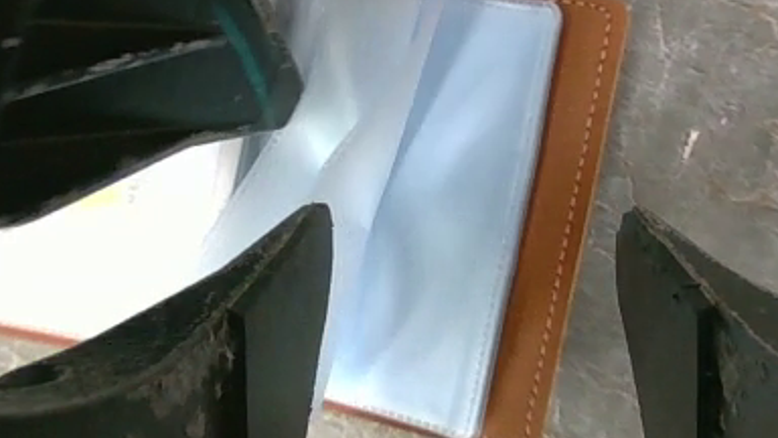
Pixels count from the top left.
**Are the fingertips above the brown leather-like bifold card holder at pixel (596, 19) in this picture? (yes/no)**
no

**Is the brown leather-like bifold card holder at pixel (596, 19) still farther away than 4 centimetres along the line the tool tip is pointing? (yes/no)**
yes

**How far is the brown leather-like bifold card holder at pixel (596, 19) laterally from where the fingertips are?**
right: 3.0 centimetres

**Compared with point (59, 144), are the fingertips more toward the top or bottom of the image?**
bottom

